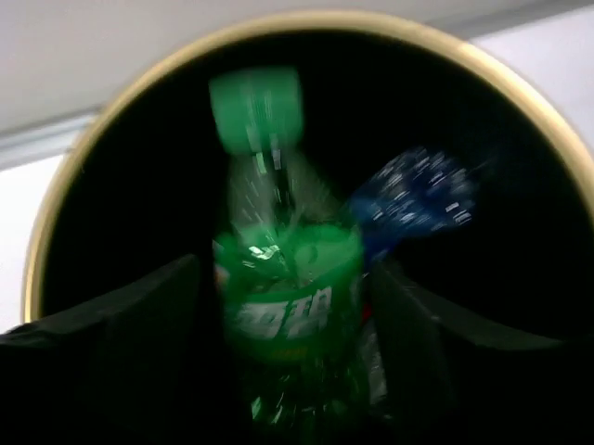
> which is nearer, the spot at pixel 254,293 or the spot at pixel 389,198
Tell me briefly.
The spot at pixel 254,293, I think.
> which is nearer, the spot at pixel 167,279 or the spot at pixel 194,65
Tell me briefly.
The spot at pixel 167,279, I think.
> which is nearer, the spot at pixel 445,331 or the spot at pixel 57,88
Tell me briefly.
The spot at pixel 445,331, I think.
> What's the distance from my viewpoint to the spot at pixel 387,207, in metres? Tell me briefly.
About 0.196 meters.
